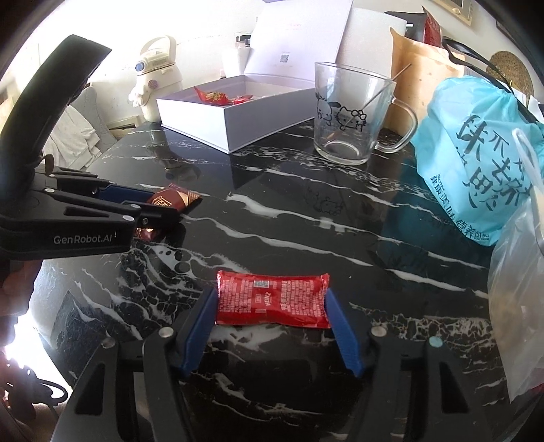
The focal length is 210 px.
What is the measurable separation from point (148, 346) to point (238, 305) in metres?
0.06

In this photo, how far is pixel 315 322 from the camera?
0.365 feet

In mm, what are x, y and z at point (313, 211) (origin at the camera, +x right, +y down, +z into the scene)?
(36, -20, 172)

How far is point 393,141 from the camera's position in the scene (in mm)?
278

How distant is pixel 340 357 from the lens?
10.1cm

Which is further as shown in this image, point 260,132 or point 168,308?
point 260,132

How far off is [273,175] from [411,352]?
187 millimetres

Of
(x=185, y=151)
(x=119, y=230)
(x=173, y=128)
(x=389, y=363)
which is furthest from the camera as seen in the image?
(x=173, y=128)

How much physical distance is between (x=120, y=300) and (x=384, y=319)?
185 mm

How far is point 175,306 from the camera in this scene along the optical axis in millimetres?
121

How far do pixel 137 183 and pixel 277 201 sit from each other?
0.557 feet

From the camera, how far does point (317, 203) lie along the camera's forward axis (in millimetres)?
179

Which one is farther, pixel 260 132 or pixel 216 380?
pixel 260 132

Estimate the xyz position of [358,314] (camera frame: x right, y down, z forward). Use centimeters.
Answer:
(4.0, 3.6, 8.5)

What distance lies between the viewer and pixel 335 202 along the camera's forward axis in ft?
0.59

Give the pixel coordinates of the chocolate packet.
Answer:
(173,201)

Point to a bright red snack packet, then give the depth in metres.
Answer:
[272,299], 0.117 metres

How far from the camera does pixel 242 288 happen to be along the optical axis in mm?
120

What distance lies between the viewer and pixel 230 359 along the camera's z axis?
102mm
